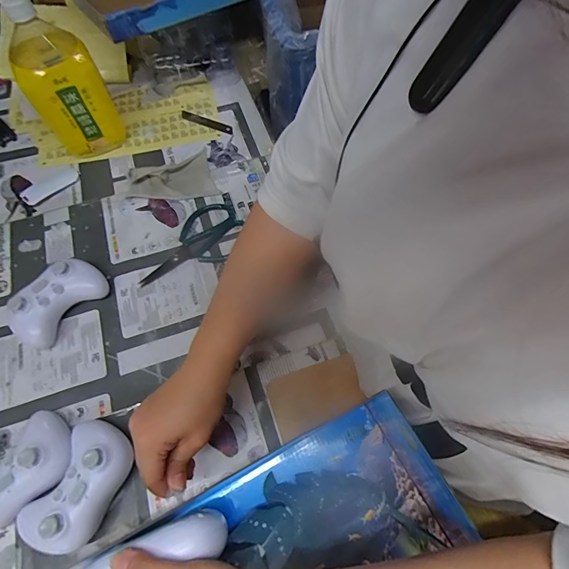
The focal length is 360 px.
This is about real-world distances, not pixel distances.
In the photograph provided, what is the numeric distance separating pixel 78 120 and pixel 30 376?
1.141 feet

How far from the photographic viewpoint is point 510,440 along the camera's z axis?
0.480 feet

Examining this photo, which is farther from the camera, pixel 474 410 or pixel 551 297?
pixel 474 410

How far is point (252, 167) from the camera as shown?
1.810 ft

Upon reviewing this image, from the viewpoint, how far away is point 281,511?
0.295 meters

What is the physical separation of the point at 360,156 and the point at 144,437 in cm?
25.8

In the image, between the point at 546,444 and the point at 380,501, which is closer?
the point at 546,444

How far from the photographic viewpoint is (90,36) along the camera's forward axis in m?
0.604

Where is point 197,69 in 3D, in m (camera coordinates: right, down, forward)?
(-0.148, -0.362, 0.607)

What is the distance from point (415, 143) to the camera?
171 millimetres

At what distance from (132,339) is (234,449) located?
0.182 m

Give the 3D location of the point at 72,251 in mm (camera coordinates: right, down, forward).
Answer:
(-292, -45, 494)

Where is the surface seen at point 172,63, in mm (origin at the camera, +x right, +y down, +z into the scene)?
(-183, -361, 588)

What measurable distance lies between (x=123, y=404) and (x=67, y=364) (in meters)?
0.088

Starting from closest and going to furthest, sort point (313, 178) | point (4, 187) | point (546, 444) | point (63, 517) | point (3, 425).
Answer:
point (546, 444) < point (313, 178) < point (63, 517) < point (3, 425) < point (4, 187)

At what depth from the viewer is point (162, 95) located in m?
0.623

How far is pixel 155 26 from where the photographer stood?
514 mm

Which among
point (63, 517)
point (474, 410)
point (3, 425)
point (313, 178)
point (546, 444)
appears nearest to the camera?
point (546, 444)

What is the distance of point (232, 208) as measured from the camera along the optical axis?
20.57 inches

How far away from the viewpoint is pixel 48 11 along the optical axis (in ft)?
1.942

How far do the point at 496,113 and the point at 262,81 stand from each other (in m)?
0.611

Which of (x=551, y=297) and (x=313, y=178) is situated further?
(x=313, y=178)

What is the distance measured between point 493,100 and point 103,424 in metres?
0.425
